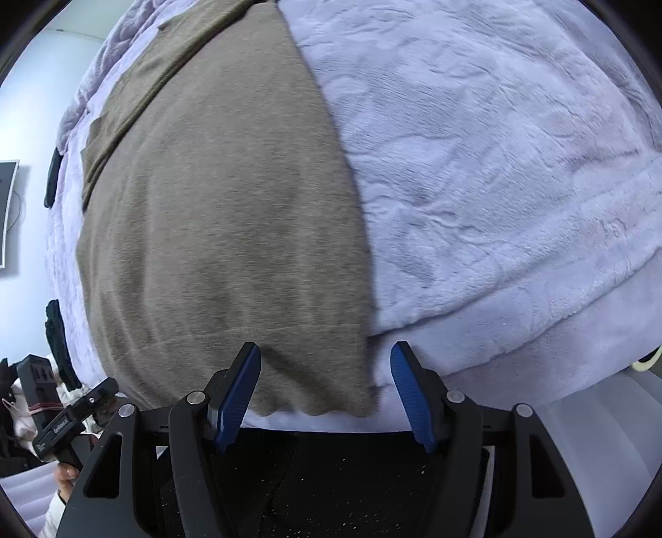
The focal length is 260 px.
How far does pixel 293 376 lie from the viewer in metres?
0.130

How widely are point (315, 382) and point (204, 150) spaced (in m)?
0.158

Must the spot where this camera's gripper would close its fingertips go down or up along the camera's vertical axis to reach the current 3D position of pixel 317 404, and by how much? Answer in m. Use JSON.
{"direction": "down", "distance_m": 0.036}

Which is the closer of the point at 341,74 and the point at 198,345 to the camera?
the point at 341,74

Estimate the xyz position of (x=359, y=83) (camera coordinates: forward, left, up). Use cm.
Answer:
(9.7, -1.7, 9.7)

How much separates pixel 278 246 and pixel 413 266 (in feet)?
0.208

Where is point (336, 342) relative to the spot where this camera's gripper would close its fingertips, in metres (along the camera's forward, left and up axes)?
(-0.011, -0.004, 0.007)

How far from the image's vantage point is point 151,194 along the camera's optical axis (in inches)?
6.19

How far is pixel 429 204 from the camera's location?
10.1 centimetres

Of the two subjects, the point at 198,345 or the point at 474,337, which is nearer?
the point at 474,337

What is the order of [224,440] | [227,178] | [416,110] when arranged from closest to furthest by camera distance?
[224,440], [416,110], [227,178]

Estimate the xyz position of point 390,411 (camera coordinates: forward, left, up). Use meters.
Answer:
(0.131, -0.038, -0.076)

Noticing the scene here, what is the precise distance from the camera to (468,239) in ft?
0.319

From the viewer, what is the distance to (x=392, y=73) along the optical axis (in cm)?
8.9

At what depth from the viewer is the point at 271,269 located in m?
0.119

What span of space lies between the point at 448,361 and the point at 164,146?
0.817 ft

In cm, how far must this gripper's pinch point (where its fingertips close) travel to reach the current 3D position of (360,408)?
4.1

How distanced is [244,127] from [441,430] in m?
0.170

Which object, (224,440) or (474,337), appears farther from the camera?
(474,337)

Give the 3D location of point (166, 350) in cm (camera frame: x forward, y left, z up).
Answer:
(15.3, 11.4, -5.1)

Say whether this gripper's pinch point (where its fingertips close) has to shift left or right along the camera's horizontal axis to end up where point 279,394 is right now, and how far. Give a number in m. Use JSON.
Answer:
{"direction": "left", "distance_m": 0.029}

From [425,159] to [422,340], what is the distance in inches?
3.33

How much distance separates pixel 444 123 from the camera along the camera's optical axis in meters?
0.088

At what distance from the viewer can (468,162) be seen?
88mm

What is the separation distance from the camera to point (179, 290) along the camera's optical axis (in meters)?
0.135

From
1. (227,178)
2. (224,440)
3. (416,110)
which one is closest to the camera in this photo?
(224,440)
